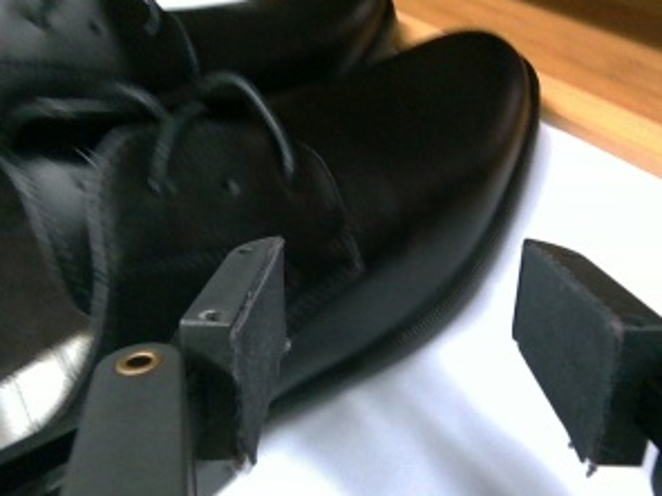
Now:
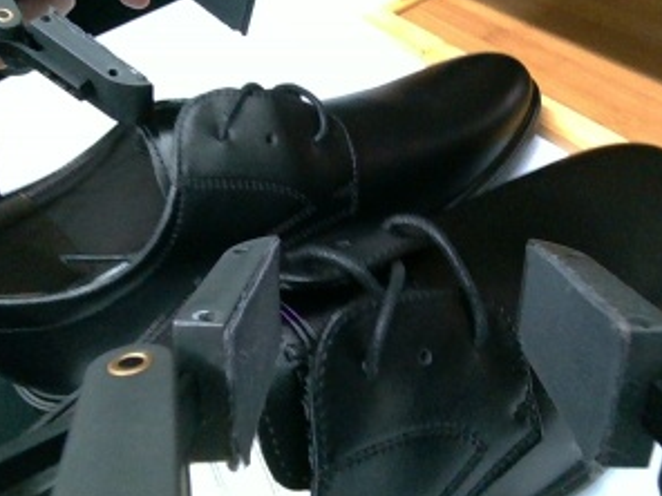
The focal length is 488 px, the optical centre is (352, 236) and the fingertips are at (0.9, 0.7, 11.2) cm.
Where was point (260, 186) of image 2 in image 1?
[89, 76]
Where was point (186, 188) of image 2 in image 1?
out of view
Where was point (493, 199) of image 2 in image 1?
[328, 82]
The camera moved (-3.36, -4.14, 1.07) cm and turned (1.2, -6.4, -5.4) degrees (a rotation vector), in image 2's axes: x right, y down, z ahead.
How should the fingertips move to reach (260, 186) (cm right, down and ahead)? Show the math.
Match in image 1: (89, 76)
Lens distortion: small
Corrected for the turn = (89, 76) rotated by (-1.2, 6.4, 5.4) degrees = (172, 75)
Shift in y = 75 - 186 = -111 px
Pixels from centre = 75 - 236 = -161 px
Depth = (focal length × move down - pixels from centre × move ahead) / shift = (488 × (-4.14) - (-161) × 1.07) / (-111) = (-2020.32 - (-172.27)) / (-111) = -1848.05 / (-111) = 16.6 cm
Right of the camera = (x - centre x) × depth / focal length = (260 - 352) × 16.6 / 488 = -3.1 cm
Down from the camera = (y - centre y) × depth / focal length = (186 - 236) × 16.6 / 488 = -1.7 cm
Offset = (right, down, depth) - fingertips = (-3.1, -1.7, 16.6) - (0.9, 0.7, 11.2) = (-4.0, -2.4, 5.4) cm
Is that point where the fingertips would close? no
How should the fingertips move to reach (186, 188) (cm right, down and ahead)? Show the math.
Match in image 1: out of view, so can't triangulate
Depth ≈ 15.6 cm
Right of the camera = (x - centre x) × depth / focal length = (186 - 352) × 15.6 / 488 = -5.3 cm
Down from the camera = (y - centre y) × depth / focal length = (188 - 236) × 15.6 / 488 = -1.5 cm
Offset = (right, down, depth) - fingertips = (-5.3, -1.5, 15.6) - (0.9, 0.7, 11.2) = (-6.2, -2.2, 4.4) cm
Is that point where the fingertips would close? no
